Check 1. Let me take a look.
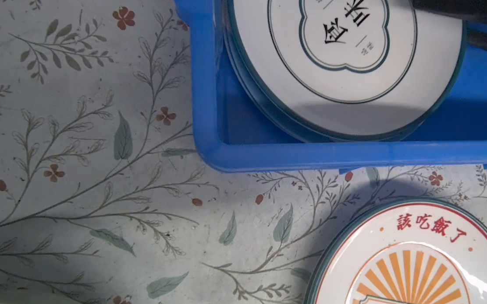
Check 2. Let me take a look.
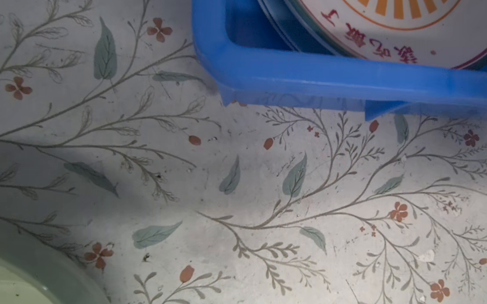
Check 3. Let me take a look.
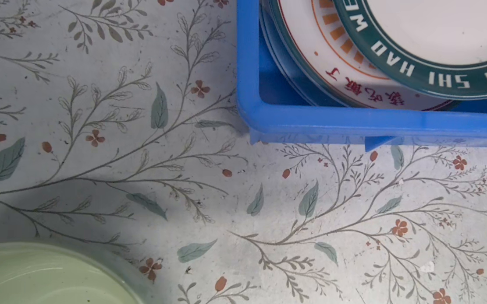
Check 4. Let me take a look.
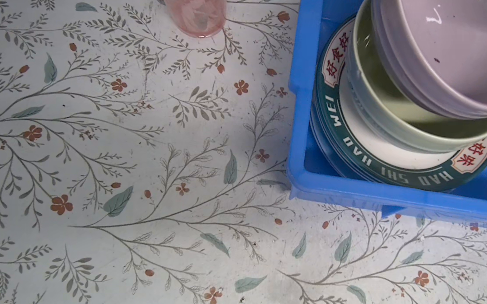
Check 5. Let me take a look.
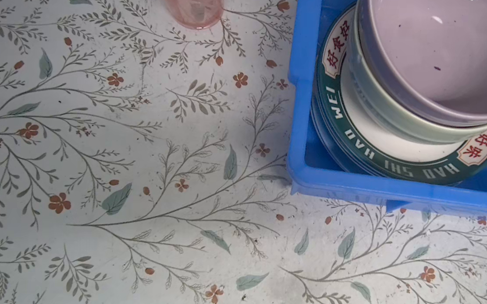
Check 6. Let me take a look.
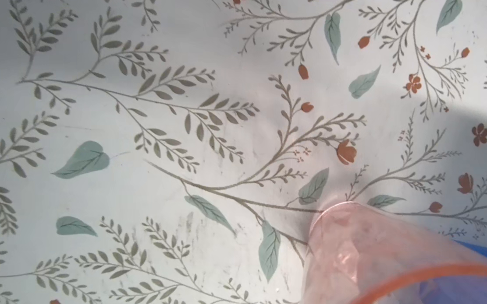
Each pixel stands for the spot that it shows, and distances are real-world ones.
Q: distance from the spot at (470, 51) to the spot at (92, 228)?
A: 11.9 inches
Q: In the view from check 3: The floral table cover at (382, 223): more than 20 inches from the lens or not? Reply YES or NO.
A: NO
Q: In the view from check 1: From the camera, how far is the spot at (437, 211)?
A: 8.9 inches
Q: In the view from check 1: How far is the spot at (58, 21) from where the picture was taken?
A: 10.6 inches
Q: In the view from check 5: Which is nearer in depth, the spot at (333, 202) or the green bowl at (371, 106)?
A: The green bowl at (371, 106)
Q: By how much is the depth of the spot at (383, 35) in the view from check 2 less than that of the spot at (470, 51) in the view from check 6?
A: 1.2 inches
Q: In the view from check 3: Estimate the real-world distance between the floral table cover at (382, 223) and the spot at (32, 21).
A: 12.5 inches
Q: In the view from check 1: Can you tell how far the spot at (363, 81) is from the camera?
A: 9.7 inches
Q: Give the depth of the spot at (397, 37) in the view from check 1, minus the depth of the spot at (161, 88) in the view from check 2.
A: 1.6 inches
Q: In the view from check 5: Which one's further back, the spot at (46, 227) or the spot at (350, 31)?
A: The spot at (46, 227)
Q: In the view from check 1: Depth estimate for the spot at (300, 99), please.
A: 8.9 inches
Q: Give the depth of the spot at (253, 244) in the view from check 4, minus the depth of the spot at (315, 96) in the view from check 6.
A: 3.1 inches
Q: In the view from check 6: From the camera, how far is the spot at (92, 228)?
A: 8.1 inches
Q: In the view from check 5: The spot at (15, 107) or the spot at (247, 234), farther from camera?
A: The spot at (15, 107)
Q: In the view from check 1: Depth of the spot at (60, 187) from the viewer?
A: 9.7 inches
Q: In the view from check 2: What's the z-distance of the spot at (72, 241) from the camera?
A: 8.0 inches
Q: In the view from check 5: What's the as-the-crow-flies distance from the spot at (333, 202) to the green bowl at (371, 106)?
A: 4.0 inches
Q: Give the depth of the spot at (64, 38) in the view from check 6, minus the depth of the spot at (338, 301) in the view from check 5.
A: -1.8 inches
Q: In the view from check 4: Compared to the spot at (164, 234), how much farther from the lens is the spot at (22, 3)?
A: 3.7 inches
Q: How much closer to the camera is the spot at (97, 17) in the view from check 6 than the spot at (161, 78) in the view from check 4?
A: 5.6 inches
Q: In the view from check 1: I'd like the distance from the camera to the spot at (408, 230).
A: 9.2 inches
